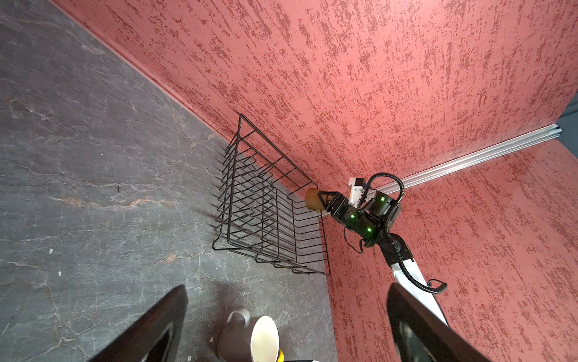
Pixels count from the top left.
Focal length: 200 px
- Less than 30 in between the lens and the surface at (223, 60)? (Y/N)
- Y
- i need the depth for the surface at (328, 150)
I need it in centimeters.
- Estimated at 73.9 cm.
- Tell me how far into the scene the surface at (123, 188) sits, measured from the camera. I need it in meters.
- 0.354 m, roughly.
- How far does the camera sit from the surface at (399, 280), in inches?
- Maybe 18.7 in.
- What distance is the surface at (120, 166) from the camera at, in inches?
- Roughly 14.3 in.
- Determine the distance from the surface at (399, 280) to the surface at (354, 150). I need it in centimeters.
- Looks like 41.9 cm.
